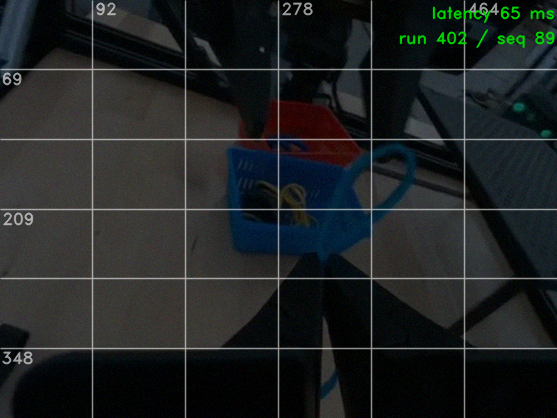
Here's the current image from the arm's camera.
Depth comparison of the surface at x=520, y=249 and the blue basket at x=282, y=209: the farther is the blue basket at x=282, y=209.
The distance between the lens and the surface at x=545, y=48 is 3.483 metres.
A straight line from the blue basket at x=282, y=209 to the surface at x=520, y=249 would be 0.231 metres long.
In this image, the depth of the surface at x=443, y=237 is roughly 0.558 metres.
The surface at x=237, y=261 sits 0.387 metres from the camera.
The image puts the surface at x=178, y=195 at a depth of 0.420 metres.
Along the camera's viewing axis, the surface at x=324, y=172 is 0.469 metres out.
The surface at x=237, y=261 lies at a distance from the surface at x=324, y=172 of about 0.162 metres.
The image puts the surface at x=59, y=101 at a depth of 0.452 metres.
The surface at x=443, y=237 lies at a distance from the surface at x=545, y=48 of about 4.049 metres.
